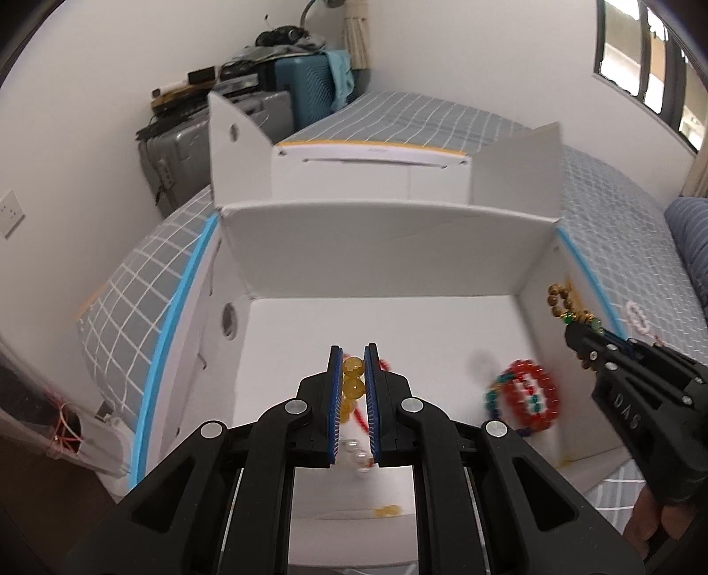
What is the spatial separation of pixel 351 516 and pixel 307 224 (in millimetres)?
243

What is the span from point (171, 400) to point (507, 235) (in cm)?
30.2

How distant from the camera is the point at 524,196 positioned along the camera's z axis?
27.5 centimetres

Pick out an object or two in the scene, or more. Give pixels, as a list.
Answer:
- red bead bracelet (531,398)

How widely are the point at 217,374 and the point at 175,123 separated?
25.88 inches

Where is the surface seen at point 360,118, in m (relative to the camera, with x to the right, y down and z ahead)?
(0.032, -0.587, 0.796)

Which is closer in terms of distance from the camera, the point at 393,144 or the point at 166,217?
the point at 393,144

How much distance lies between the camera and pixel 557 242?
0.719ft

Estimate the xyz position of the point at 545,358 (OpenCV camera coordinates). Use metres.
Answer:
(0.215, 0.076, 0.237)

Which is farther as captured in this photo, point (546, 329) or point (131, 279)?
point (131, 279)

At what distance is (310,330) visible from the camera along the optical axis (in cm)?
26.9

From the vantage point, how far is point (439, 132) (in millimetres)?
749

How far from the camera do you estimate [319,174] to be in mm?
407

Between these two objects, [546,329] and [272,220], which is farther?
[546,329]

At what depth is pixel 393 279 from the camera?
27.5 cm

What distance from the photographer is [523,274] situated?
0.271 m

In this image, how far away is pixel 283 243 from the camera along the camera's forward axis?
23.3 cm
